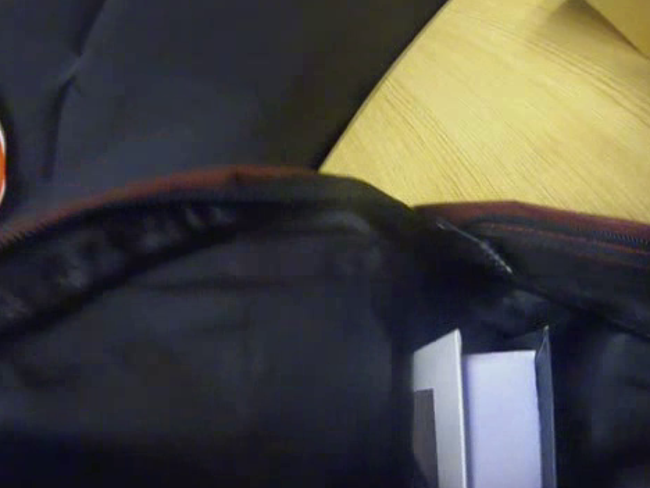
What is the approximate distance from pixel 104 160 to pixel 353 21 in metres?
0.296

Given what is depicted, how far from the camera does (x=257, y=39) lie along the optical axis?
0.386 m

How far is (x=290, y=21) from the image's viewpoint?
384mm

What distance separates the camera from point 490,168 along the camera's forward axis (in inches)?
12.65

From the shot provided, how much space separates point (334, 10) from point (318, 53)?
0.180 feet

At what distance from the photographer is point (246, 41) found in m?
0.383

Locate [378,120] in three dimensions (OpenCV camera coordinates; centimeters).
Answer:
(5.2, -15.6, 47.8)

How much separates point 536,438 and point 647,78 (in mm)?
258

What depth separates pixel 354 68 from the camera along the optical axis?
0.450 meters

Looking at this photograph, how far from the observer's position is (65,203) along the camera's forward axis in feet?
1.537

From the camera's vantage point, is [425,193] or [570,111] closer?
[570,111]

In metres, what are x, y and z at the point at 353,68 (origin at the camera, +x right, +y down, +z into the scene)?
(0.020, -0.215, 0.450)

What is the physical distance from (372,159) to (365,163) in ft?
0.041

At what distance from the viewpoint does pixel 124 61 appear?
35.1 centimetres

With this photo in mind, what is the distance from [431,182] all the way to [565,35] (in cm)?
18.6

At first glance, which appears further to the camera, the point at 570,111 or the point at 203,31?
the point at 203,31

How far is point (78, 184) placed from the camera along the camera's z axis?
45.3cm

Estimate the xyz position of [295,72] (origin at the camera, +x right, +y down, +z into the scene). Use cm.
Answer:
(-3.8, -19.8, 42.7)

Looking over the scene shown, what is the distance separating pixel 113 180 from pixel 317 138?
0.239 m

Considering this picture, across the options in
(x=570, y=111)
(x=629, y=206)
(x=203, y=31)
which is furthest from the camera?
(x=203, y=31)

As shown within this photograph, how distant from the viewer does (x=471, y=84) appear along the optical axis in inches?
14.20

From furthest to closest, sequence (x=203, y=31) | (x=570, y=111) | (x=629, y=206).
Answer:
(x=203, y=31) → (x=570, y=111) → (x=629, y=206)
